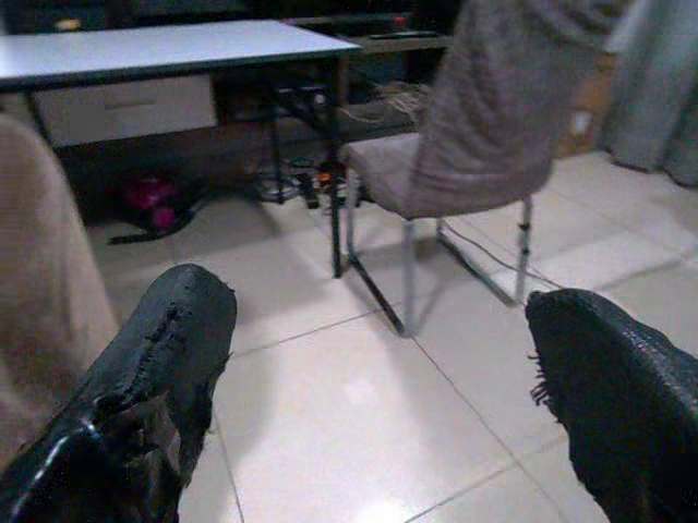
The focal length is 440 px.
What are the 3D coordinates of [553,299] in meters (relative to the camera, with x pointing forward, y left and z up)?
(0.092, -0.043, -0.008)

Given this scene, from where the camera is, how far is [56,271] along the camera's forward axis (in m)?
0.53

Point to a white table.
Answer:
(165,49)

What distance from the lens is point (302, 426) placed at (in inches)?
39.63

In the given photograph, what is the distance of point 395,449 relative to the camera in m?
0.95

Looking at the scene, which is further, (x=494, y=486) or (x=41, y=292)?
(x=494, y=486)

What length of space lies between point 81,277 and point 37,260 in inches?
3.15

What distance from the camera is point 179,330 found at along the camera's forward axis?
0.07 m

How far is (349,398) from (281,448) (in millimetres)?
194

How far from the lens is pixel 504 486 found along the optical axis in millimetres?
888

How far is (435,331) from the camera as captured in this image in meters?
1.24

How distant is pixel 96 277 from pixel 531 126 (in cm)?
85.1

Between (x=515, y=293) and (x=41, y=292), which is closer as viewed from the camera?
(x=41, y=292)

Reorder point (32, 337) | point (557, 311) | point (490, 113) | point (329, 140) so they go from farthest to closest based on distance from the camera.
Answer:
point (329, 140) → point (490, 113) → point (32, 337) → point (557, 311)

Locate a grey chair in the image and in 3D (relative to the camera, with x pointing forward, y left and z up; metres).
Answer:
[480, 131], at (0.881, -0.262, 0.254)

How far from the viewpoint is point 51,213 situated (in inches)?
22.06

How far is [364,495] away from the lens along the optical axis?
87.9cm

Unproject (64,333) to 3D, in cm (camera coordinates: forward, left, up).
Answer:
(52.4, 33.5, -8.9)

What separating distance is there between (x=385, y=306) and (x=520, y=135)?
1.976ft
